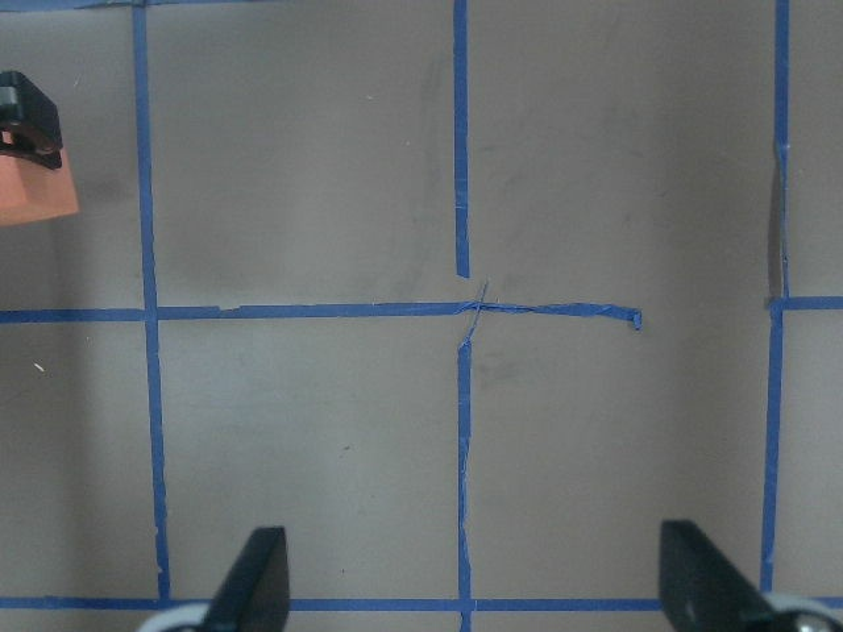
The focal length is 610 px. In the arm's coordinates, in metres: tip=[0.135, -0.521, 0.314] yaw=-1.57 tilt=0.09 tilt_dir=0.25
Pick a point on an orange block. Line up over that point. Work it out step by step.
Orange block: at (36, 194)
Where the gripper would land: (453, 386)
Gap right in the picture ≈ -0.256 m
Gap up in the picture ≈ 0.135 m
Picture right, in the arm's axes = (cos(yaw), sin(yaw)) = (cos(-1.57), sin(-1.57)) = (0.001, -1.000)
Picture up, in the arm's axes = (-sin(yaw), cos(yaw)) = (1.000, 0.001)
Move = gap right × picture right + gap up × picture up = -0.256 × (0.001, -1.000) + 0.135 × (1.000, 0.001) = (0.135, 0.256) m
Target = tip + move = (0.135, -0.521) + (0.135, 0.256) = (0.270, -0.265) m
Distance to move = √(0.135² + 0.256²) = 0.289 m
Lined up to begin with (within 0.02 m)? 0.289 ≥ 0.02, so no
